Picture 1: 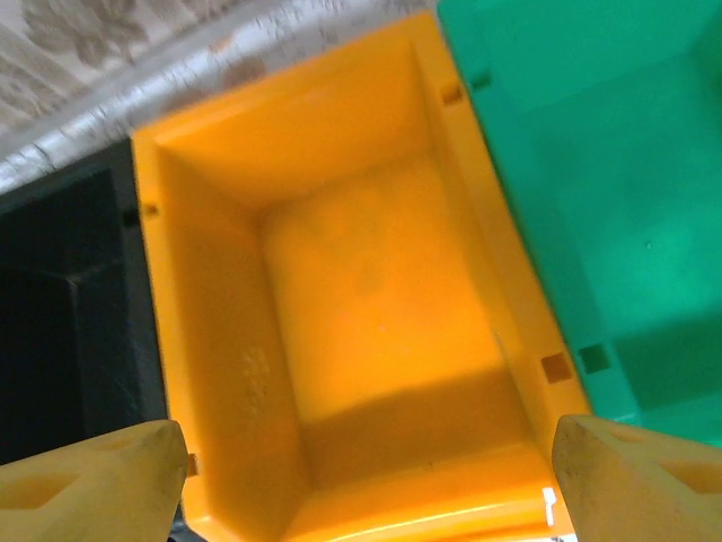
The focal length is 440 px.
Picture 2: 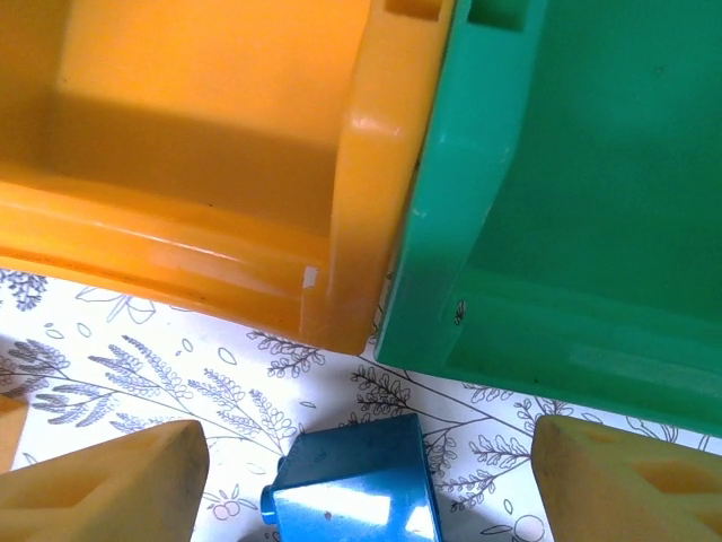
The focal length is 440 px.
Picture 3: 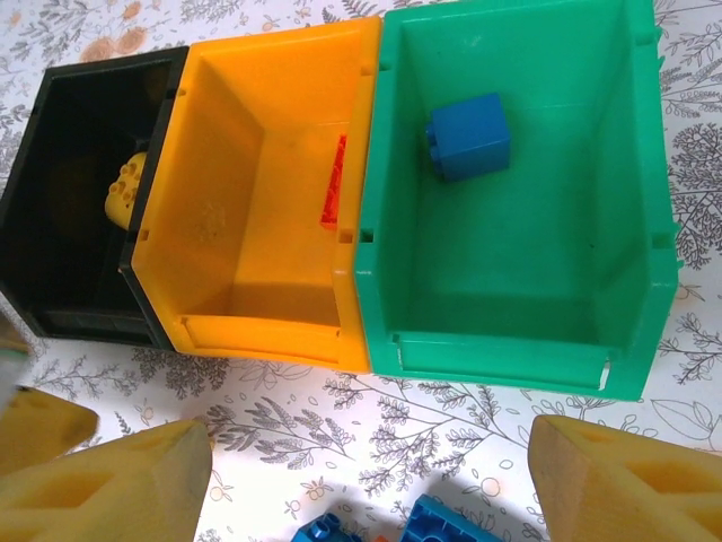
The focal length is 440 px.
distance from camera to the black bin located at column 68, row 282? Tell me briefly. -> 30.9 cm or so.
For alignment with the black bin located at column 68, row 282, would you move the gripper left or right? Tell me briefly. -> Easy: left.
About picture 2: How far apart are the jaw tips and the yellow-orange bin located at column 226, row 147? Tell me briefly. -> Distance is 9.1 cm.
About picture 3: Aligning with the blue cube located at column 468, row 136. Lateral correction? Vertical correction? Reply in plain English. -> 5.7 cm to the right and 3.7 cm up to line up with the blue cube located at column 468, row 136.
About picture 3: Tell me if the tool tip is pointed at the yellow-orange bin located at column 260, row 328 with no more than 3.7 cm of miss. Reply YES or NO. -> NO
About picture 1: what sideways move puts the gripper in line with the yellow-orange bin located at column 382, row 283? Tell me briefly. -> Best guess: 0.9 cm to the right.
